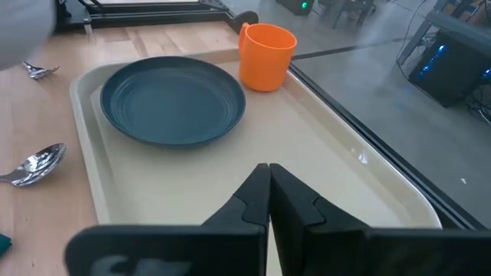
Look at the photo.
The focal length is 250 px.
Question: If the spoon seen at (x=43, y=161) were knocked straight sideways toward the farther of the photo's left and right edges, which edge would it head for, right or left?
Answer: Right

Question: Splitting the image down the middle and listing items per half, on which half's list, right or left, does the fork seen at (x=38, y=72) not appear?
Answer: Right

Question: If the spoon seen at (x=43, y=161) were knocked directly away from the orange handle seen at (x=246, y=25), would it slide toward the right or left edge of the picture?
Answer: Left

Question: Would `dist(the orange handle seen at (x=246, y=25)) > dist(the spoon seen at (x=43, y=161))` evaluate to true, with dist measured from the camera?
Answer: Yes

Question: A crop window is centered on the fork seen at (x=38, y=72). To re-center it on the orange cup seen at (x=266, y=69), which way should it slide, right or left?
Answer: Right

